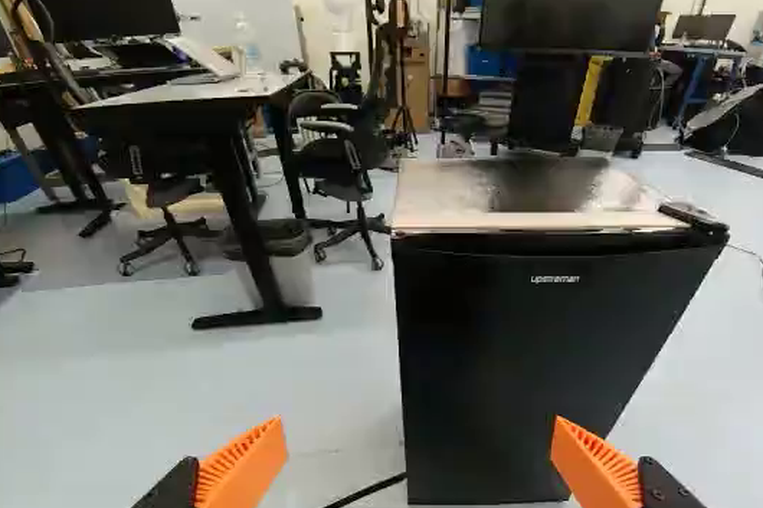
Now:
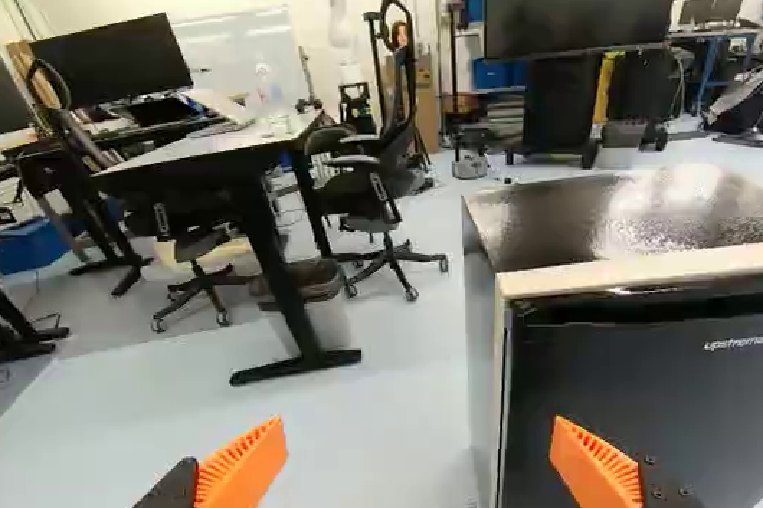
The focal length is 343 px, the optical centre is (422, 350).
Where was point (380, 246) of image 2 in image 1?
[353, 216]
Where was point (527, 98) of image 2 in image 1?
[513, 91]
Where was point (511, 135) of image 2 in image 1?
[499, 126]
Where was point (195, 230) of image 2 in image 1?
[168, 178]
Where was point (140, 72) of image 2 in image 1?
[127, 13]
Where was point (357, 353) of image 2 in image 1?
[317, 310]
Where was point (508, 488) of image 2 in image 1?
[407, 399]
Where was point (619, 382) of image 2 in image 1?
[478, 307]
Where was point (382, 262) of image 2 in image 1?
[353, 231]
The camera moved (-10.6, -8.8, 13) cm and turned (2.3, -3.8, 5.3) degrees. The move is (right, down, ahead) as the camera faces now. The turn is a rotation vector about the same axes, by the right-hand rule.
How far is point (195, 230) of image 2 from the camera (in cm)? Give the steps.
Match in image 1: (168, 178)
Lens distortion: small
Without the rotation = (168, 178) rotated by (-2.3, 3.8, -5.3) degrees = (193, 224)
Shift in y = 224 - 230 = -6 px, too small to triangulate
Depth ≈ 158.0 cm
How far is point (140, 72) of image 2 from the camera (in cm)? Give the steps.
Match in image 1: (127, 13)
Lens distortion: too large to triangulate
Depth ≈ 137.1 cm
